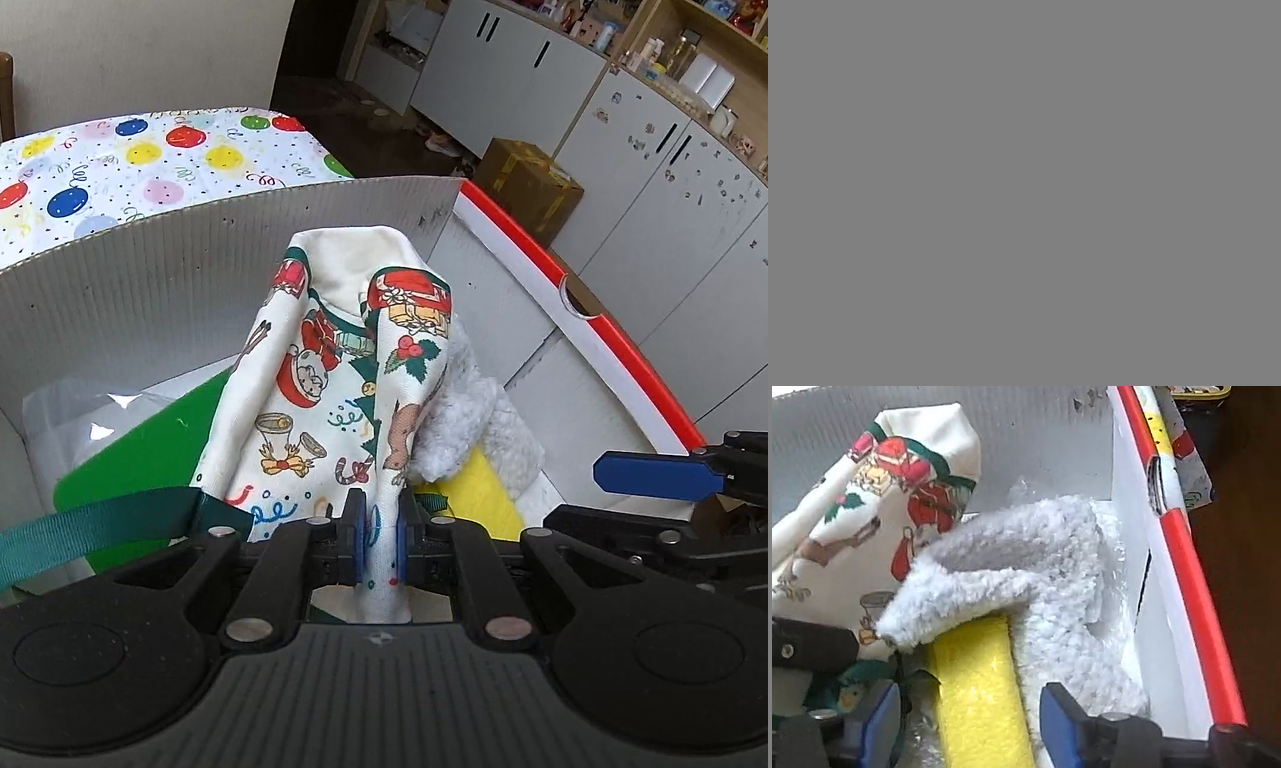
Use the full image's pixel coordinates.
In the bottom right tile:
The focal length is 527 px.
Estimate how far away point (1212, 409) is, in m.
1.130
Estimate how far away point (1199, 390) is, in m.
1.140
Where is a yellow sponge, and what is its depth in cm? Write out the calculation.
Location: (987, 726)
Opposite edges: (937, 729), (1024, 710)
Apparent size = √((1024 - 937)² + (729 - 710)²) = 89 px
Actual size ≈ 3.6 cm
Depth = focal length · actual size / apparent size = 527 · 3.6 / 89 = 21.3 cm
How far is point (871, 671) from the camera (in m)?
0.204
